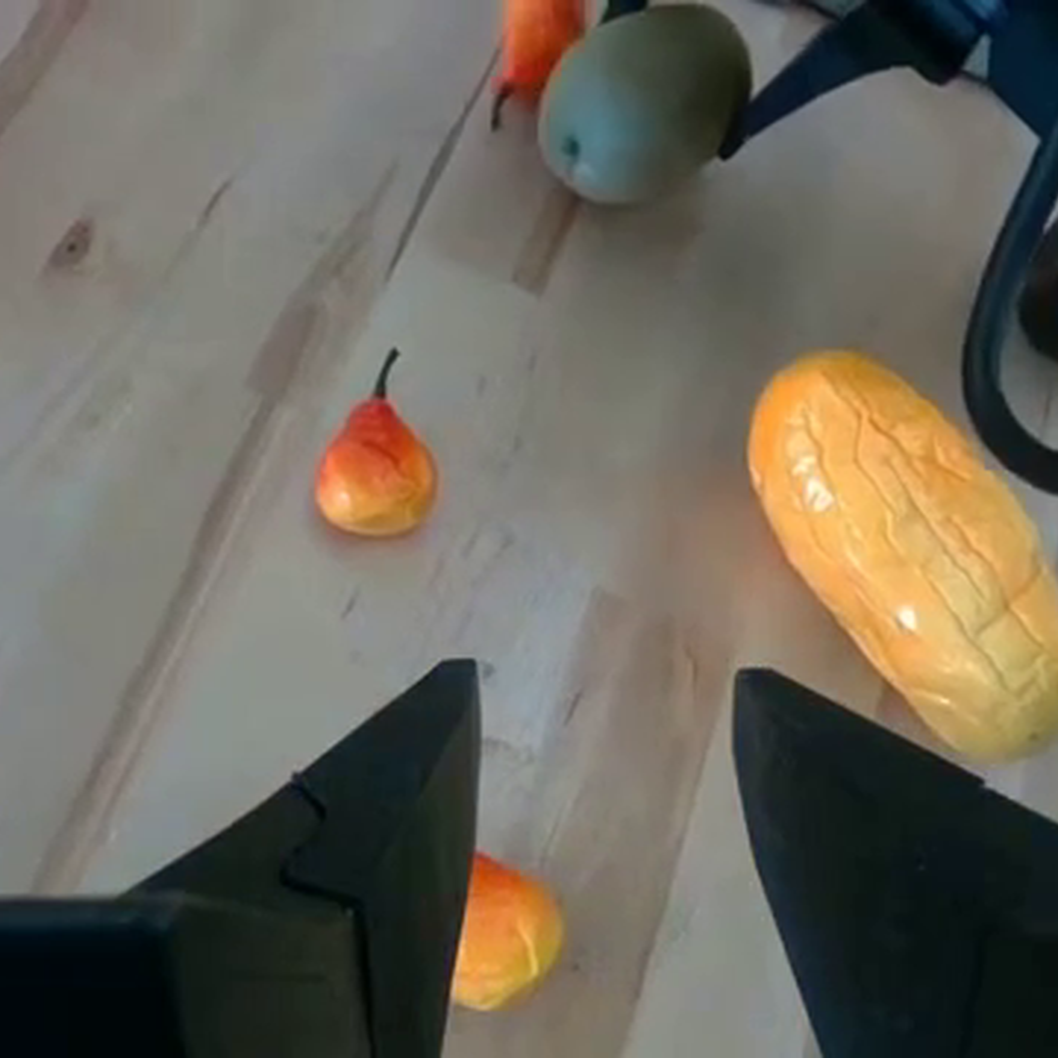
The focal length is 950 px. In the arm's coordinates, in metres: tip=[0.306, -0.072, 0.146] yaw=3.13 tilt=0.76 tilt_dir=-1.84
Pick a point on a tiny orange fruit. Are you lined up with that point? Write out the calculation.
Tiny orange fruit: pixel (501, 927)
Going straight down, the gripper lands at: (433, 821)
Error right in the image ≈ 0.012 m
Error up in the image ≈ -0.024 m
Image right, in the arm's axes = (cos(yaw), sin(yaw)) = (cos(3.13), sin(3.13)) = (-1.000, 0.012)
Image up, in the arm's axes = (-sin(yaw), cos(yaw)) = (-0.012, -1.000)
Move = error right * image right + error up * image up = 0.012 * (-1.000, 0.012) + (-0.024) * (-0.012, -1.000) = (-0.012, 0.024) m
New position = tip + move = (0.306, -0.072) + (-0.012, 0.024) = (0.294, -0.048) m
Length of the move = sqrt((-0.012)^2 + 0.024^2) = 0.027 m
Lined up (within 0.02 m)? 0.027 >= 0.02, so no
